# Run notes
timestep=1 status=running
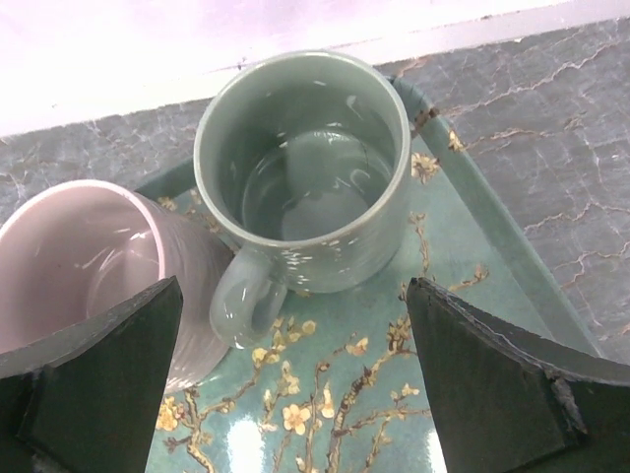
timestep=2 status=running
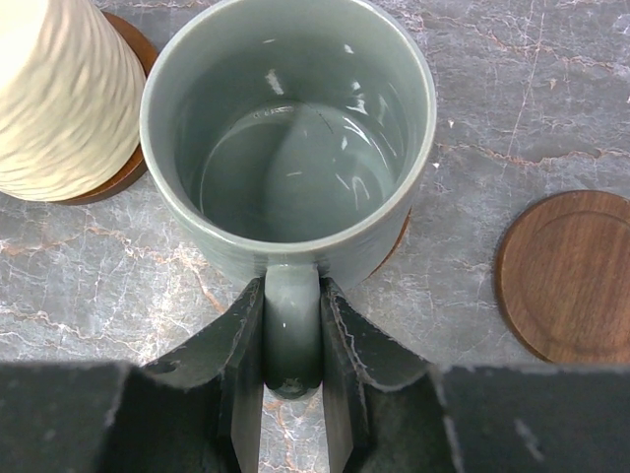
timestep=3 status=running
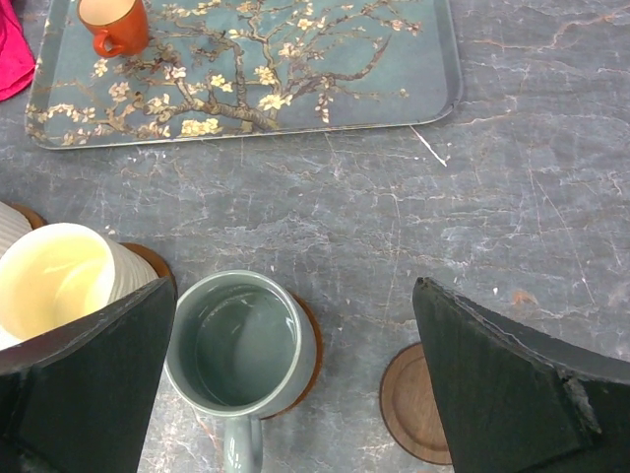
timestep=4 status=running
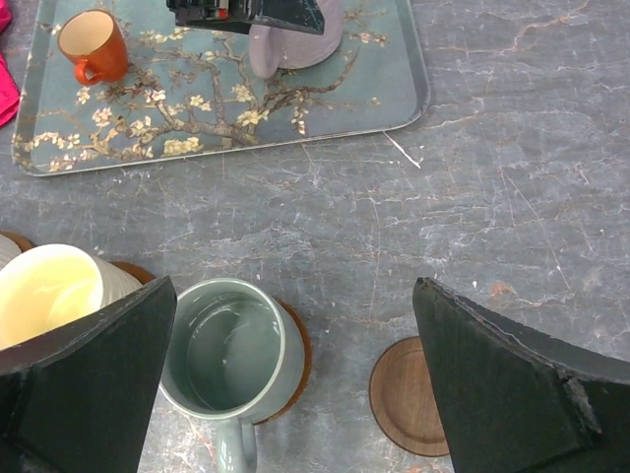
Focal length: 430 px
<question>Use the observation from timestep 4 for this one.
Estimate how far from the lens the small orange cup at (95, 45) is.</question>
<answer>42.7 cm.</answer>
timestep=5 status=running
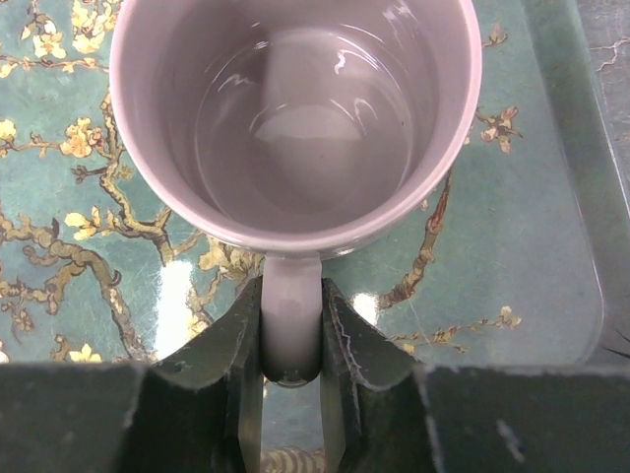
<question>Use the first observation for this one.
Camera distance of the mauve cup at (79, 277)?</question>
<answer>23.8 cm.</answer>
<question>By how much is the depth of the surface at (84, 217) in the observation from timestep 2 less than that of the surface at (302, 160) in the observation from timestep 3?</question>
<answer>18.6 cm.</answer>
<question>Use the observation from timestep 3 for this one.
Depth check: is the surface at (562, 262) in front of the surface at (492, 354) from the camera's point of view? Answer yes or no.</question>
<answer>No.</answer>
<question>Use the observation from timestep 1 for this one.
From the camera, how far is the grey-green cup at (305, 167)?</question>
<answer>26.3 cm.</answer>
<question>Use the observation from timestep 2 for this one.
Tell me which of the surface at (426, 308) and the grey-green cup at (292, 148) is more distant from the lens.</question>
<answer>The surface at (426, 308).</answer>
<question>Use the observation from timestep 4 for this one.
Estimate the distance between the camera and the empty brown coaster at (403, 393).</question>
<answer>33.9 cm.</answer>
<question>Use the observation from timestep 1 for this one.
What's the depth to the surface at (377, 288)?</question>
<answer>24.0 cm.</answer>
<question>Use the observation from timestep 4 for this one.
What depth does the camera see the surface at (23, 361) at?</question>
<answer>7.4 cm.</answer>
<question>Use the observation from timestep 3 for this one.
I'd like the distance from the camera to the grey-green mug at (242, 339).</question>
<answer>35.1 cm.</answer>
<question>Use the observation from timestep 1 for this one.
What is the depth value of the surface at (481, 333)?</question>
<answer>9.4 cm.</answer>
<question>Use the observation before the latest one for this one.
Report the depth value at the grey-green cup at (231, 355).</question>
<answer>35.7 cm.</answer>
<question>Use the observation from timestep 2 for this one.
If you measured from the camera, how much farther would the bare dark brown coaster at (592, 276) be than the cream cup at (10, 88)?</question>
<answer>7.4 cm.</answer>
